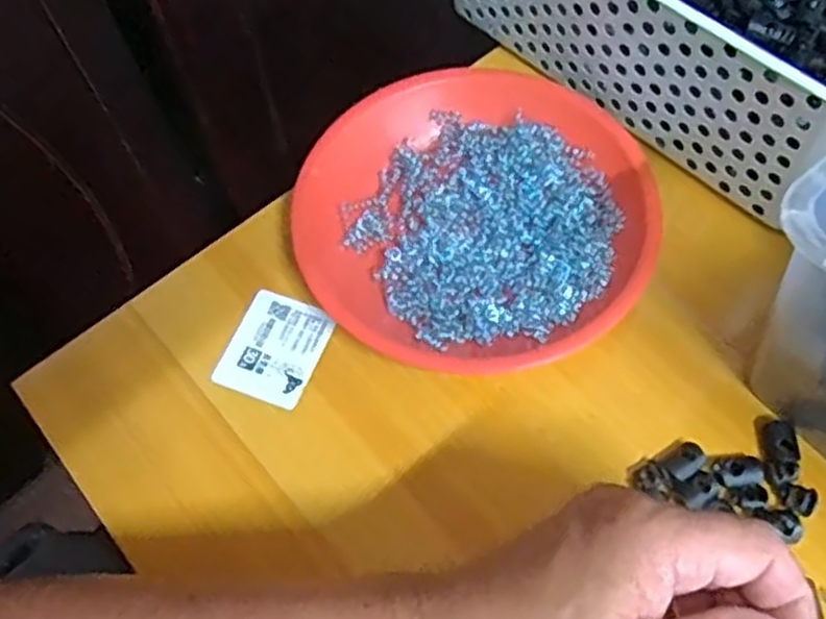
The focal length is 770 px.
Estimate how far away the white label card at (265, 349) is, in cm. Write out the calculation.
Endpoints: (298, 301), (250, 396)
Actual size ≈ 5.8 cm
Size in pixels = √((298 - 250)² + (396 - 301)²) = 106 px
Distance from the camera = focal length · actual size / size in pixels = 770 · 5.8 / 106 = 42.1 cm
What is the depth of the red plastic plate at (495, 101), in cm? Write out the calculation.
Endpoints: (289, 221), (662, 221)
Actual size ≈ 21.1 cm
Size in pixels = 662 - 289 = 373 px
Distance from the camera = focal length · actual size / size in pixels = 770 · 21.1 / 373 = 43.6 cm
